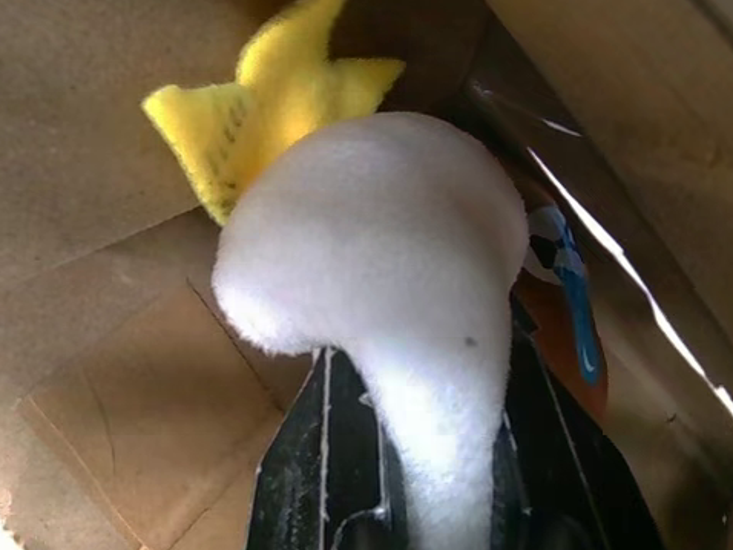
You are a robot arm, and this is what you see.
Say the depth of the spot at pixel [554, 429]. Answer in a sentence. The distance from the camera to the spot at pixel [554, 429] is 68mm.
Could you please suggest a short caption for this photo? Plush items in a cardboard box
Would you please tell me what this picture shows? A fuzzy white plush item is at the black jaws of a gripper, with a yellow fabric piece and an orange item with blue and white details behind it, inside what looks like a cardboard box.
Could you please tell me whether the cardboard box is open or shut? Open
Is the point at [379, 242] more distant from the camera than 40mm? (Y/N) Y
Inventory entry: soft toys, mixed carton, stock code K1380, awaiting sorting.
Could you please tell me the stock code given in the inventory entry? The stock code is K1380.
